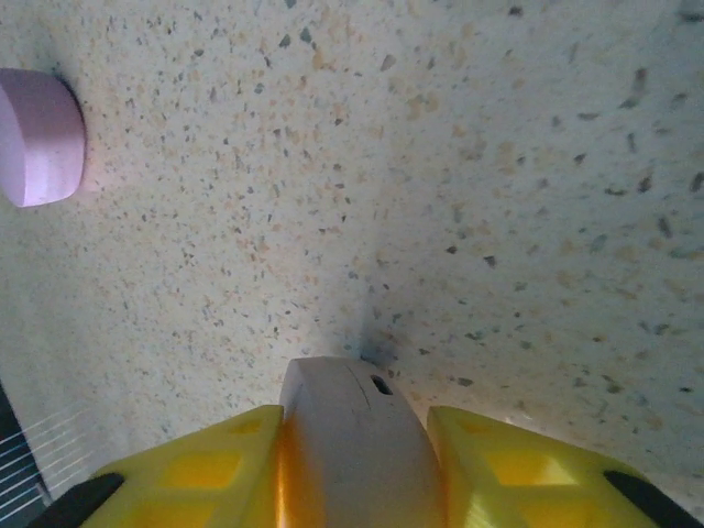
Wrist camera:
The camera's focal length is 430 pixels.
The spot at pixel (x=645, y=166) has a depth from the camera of 66 millimetres.
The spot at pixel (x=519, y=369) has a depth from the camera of 91 millimetres.
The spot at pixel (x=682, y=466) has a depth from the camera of 77 millimetres.
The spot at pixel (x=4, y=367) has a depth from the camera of 496 millimetres.
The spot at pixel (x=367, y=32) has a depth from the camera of 87 millimetres.
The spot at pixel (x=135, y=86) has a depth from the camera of 144 millimetres.
